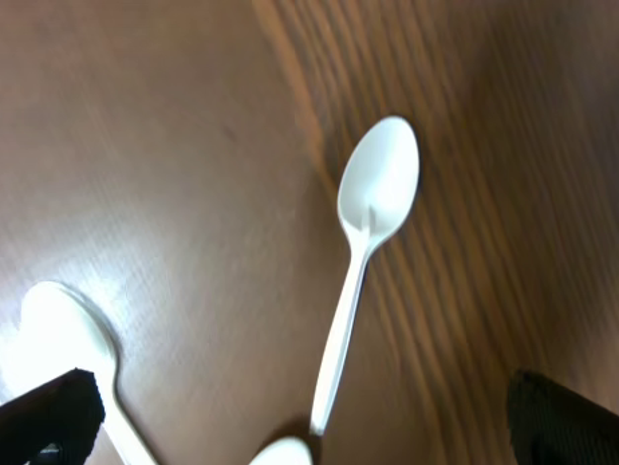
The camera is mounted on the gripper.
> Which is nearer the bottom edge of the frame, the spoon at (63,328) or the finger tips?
the finger tips
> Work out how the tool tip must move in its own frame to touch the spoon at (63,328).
left 11.6 cm, then down 6.2 cm, then forward 10.3 cm
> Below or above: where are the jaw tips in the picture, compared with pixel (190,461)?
above
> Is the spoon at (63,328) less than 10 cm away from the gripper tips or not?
no
